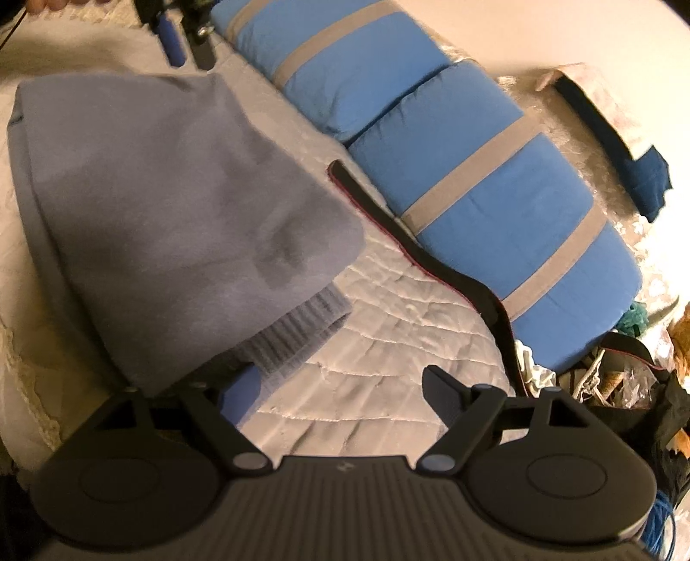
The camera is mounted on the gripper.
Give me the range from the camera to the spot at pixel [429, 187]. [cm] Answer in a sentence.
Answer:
In this image, the depth of the spot at pixel [429, 187] is roughly 50.3 centimeters.
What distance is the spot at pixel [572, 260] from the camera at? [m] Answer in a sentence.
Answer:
The z-distance from the camera to the spot at pixel [572, 260] is 0.451 meters.
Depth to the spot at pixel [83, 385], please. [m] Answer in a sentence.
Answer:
The distance from the camera to the spot at pixel [83, 385] is 0.120 meters.
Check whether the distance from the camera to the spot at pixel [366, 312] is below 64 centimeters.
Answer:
Yes.
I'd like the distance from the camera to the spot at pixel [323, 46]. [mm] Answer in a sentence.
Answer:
Relative to the camera, the spot at pixel [323, 46] sits at a depth of 488 millimeters.
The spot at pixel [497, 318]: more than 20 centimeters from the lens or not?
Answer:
Yes.
